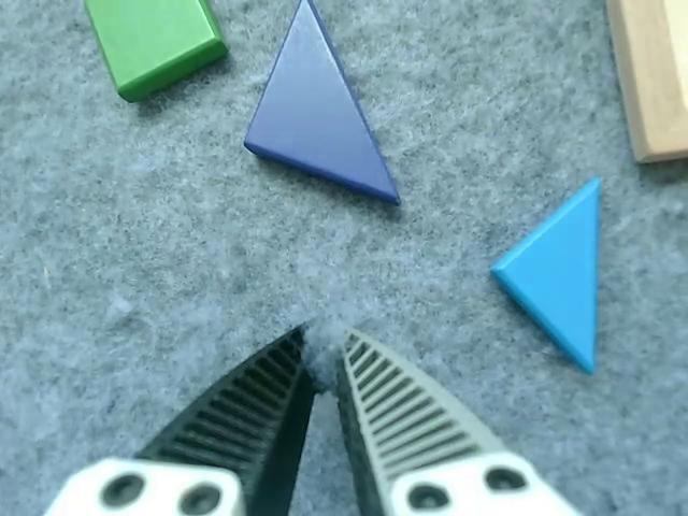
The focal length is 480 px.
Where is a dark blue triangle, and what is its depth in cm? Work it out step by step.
Pixel: (317, 113)
Edge pixels: (247, 148), (356, 99)
Apparent size = √((356 - 247)² + (148 - 99)²) = 120 px
Actual size ≈ 3.2 cm
Depth = focal length × actual size / apparent size = 480 × 3.2 / 120 = 12.8 cm
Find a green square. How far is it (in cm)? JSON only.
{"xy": [156, 42], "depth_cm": 14.2}
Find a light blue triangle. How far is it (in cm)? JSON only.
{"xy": [559, 275], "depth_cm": 11.7}
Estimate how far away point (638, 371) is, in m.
0.121
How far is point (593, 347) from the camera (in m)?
0.116
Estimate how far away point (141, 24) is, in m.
0.143
